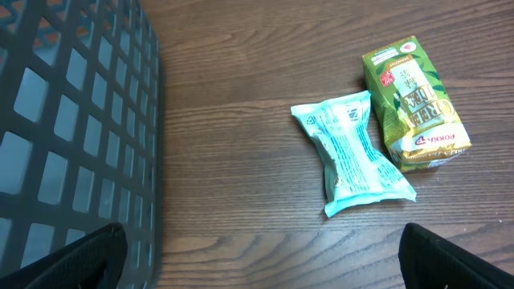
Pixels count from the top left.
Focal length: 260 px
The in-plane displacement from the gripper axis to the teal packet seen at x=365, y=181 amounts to 9.8 centimetres right and 6.2 centimetres down.
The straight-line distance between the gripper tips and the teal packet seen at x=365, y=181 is 17.3 centimetres.
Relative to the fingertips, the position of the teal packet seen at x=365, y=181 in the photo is higher.
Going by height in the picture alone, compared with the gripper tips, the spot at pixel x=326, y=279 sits lower.
